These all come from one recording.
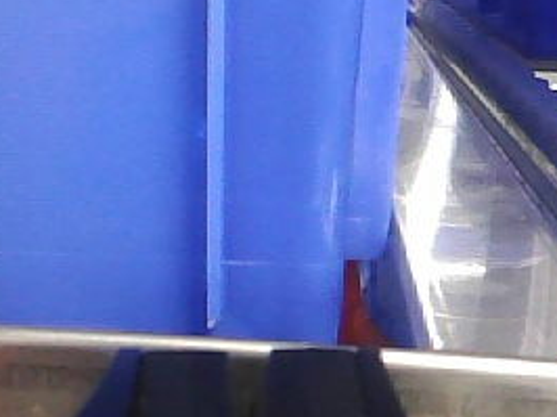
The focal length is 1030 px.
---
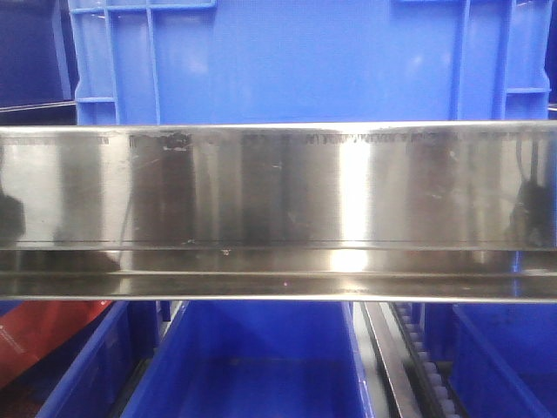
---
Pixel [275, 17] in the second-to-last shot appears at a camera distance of 8 in.
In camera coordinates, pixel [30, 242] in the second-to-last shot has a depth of 9 in.
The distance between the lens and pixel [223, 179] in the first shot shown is 8 in.
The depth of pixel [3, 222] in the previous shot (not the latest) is 9 in.
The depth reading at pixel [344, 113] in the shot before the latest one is 8 in.
